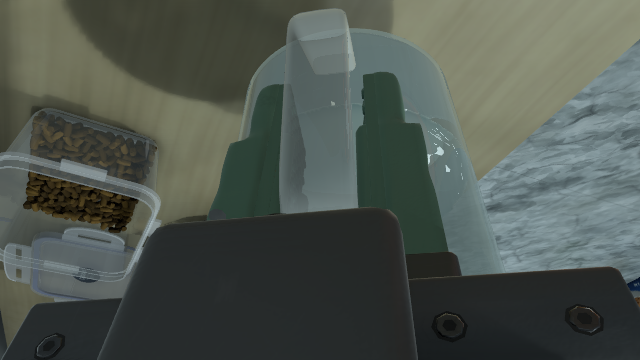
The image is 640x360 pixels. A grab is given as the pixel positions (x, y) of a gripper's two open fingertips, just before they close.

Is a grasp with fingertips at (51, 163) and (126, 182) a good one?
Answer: No

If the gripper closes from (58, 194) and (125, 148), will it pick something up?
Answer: No

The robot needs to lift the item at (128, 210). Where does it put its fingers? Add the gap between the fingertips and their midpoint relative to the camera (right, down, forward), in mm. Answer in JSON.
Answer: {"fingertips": [[24, 156], [149, 189]], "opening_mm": 90, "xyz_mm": [-177, -5, 369]}

